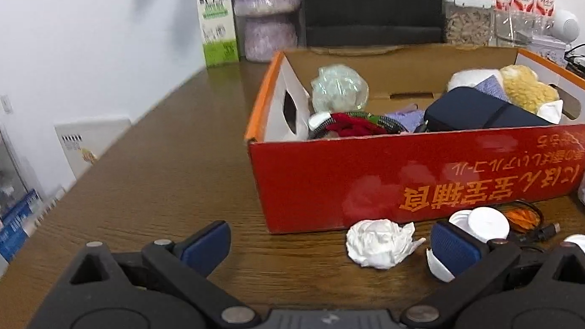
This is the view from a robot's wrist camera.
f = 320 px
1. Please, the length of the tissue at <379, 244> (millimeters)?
close to 42 millimeters
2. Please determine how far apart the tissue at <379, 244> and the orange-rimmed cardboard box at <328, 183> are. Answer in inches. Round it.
The distance is about 2 inches.
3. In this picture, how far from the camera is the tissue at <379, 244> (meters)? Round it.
About 0.18 meters.
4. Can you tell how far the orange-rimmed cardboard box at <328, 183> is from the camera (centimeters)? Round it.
Depth: 18 centimeters.
